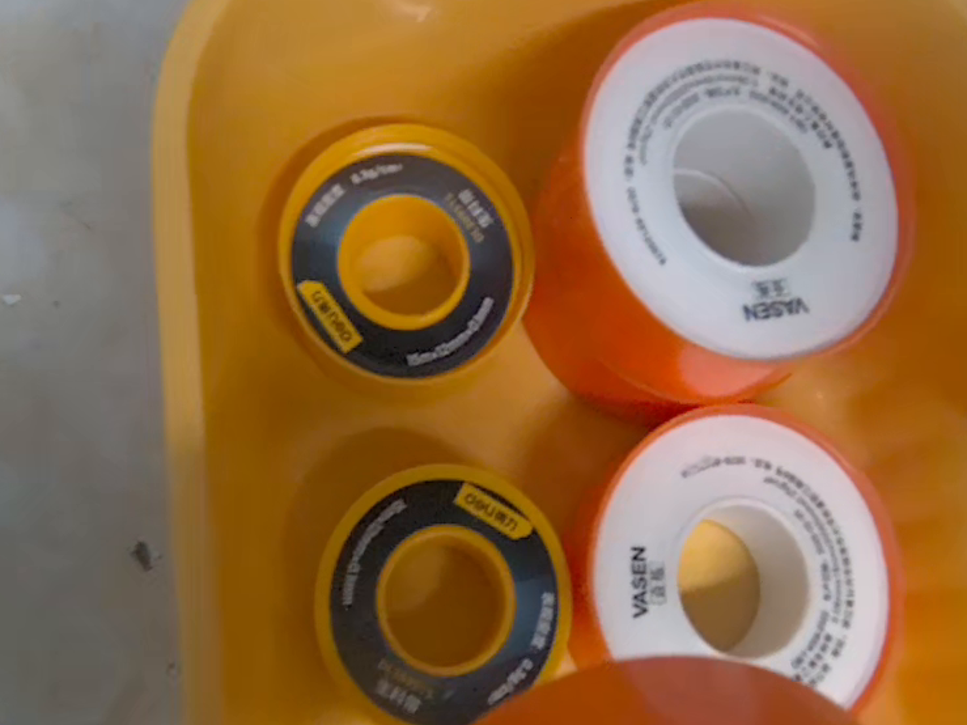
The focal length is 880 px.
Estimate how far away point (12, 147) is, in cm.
20.4
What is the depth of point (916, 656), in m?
0.191
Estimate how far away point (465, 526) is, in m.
0.174
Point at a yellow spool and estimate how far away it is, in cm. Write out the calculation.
Position in the image: (402, 229)
Edge pixels: (379, 126), (431, 384)
Size in the image = √((431 − 379)² + (384 − 126)²) = 263 px
Real size ≈ 5.4 cm
Distance from the camera = focal length × real size ÷ size in the image = 880 × 5.4 ÷ 263 = 18.1 cm
